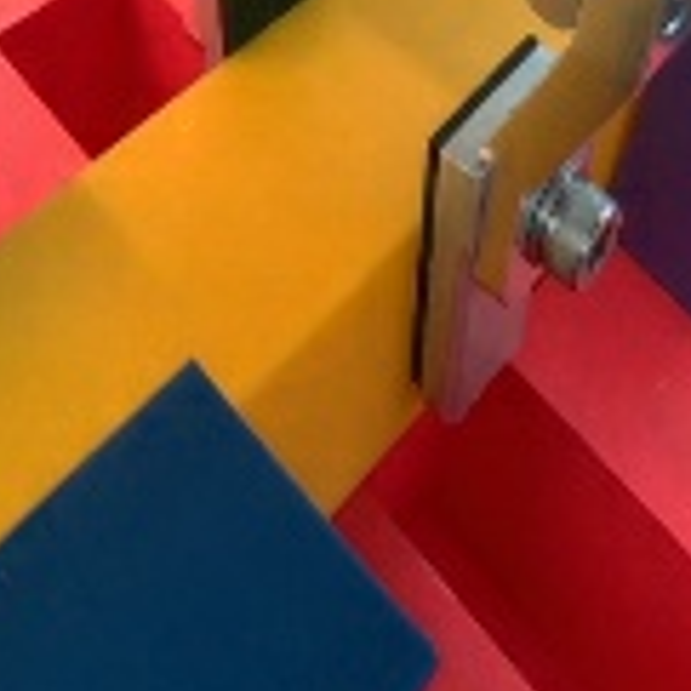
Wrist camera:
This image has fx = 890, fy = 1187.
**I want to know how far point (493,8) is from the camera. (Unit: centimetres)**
about 14.2 centimetres

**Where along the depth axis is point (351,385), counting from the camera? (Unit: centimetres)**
about 12.3 centimetres

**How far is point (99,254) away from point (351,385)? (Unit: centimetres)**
about 3.6 centimetres

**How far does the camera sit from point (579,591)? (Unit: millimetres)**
about 171 millimetres

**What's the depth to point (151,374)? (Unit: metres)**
about 0.103 metres

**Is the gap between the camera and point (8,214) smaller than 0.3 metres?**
yes

